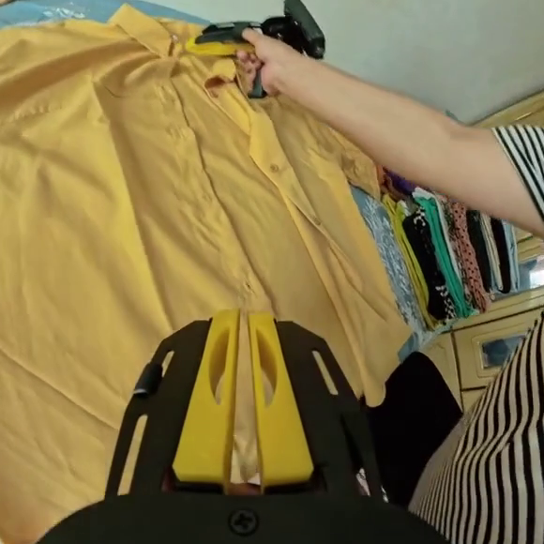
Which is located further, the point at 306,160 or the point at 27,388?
the point at 306,160

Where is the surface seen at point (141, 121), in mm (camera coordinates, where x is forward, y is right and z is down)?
(276, -151, -192)

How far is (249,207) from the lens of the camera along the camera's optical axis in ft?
1.094

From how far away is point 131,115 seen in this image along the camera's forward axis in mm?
271

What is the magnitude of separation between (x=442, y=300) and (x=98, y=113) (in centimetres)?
78.2

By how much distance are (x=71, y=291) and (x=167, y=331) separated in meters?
0.085

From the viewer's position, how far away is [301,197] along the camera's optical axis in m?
0.403

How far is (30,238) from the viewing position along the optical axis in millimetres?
156

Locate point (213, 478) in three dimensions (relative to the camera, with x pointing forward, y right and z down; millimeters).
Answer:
(51, -14, 50)

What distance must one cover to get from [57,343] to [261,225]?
10.17 inches

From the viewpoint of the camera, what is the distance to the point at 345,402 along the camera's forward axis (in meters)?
0.076

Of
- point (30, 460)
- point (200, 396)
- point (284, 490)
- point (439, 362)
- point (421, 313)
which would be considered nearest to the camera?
point (284, 490)

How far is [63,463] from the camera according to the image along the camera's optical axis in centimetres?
10.9

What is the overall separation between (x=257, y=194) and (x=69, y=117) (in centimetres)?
25.1

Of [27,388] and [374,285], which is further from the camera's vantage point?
[374,285]

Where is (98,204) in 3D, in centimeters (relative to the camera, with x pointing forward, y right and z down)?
(20.5, -15.3, -6.8)

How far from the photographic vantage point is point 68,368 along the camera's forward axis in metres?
0.142

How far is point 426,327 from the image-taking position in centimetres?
60.6

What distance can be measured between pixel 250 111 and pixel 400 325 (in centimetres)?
46.0

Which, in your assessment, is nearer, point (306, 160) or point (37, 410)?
point (37, 410)

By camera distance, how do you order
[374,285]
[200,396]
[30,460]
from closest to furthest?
[200,396], [30,460], [374,285]

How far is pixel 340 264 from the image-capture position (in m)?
0.406

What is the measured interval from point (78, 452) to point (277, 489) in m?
0.164
